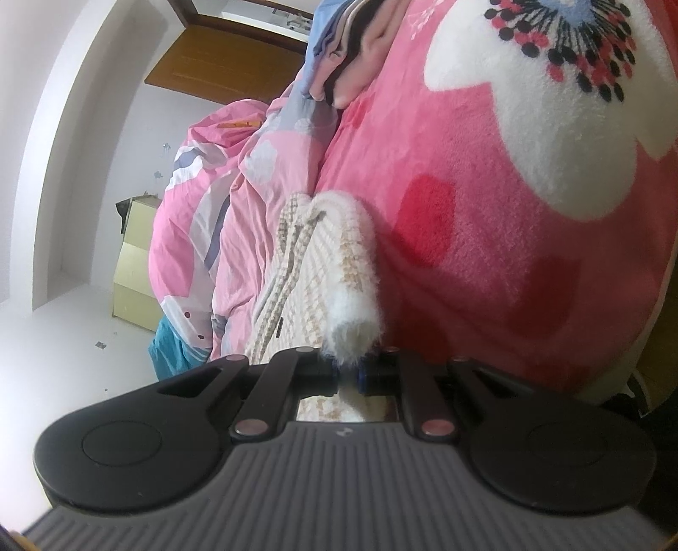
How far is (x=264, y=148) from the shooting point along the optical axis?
0.686m

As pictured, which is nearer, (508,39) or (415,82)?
(508,39)

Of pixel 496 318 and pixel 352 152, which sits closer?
pixel 496 318

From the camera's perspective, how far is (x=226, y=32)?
215.4 centimetres

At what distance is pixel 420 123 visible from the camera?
17.2cm

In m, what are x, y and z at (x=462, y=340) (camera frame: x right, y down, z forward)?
(0.054, 0.035, 0.134)

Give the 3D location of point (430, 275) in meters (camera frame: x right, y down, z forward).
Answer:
(0.042, 0.006, 0.147)

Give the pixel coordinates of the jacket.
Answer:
(305, 271)

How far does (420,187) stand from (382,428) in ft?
0.423

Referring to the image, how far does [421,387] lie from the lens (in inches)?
2.88

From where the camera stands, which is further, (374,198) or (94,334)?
(94,334)

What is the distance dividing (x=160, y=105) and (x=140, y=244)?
1257mm

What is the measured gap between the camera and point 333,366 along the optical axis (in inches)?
3.79

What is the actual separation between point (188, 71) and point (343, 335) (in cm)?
279.9

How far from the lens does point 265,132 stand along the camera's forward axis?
2.334ft

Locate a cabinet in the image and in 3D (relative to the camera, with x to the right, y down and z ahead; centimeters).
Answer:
(136, 276), at (-167.1, 9.8, 216.4)

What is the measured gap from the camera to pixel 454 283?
138mm

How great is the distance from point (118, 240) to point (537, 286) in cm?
325.0

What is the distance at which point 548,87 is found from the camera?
0.356 ft
